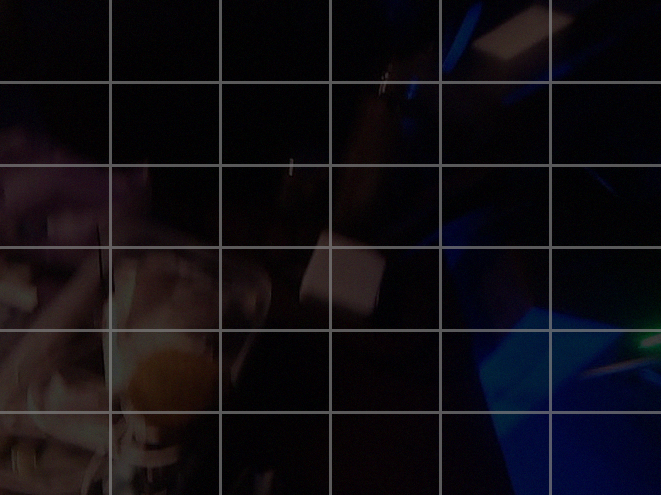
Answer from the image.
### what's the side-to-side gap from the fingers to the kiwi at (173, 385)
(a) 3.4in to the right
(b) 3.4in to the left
b

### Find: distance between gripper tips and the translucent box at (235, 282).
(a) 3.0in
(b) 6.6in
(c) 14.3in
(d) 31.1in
c

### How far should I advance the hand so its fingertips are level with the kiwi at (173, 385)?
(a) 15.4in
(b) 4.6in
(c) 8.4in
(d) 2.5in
c

